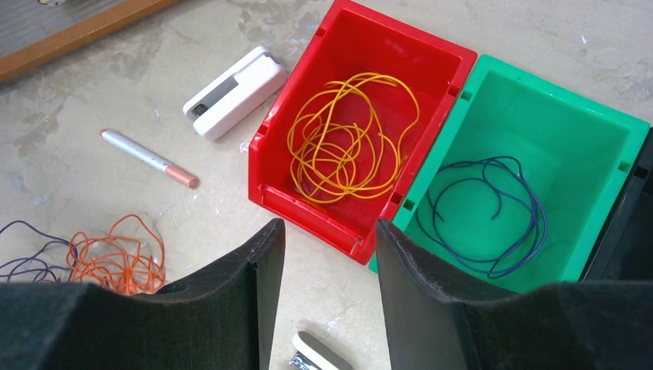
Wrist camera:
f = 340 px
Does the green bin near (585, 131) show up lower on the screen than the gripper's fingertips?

no

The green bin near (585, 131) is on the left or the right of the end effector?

right

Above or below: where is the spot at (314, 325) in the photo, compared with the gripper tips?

below

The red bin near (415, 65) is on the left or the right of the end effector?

right

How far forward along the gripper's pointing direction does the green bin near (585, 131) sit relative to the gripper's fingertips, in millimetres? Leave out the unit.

103

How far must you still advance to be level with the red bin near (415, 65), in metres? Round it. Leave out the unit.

0.17

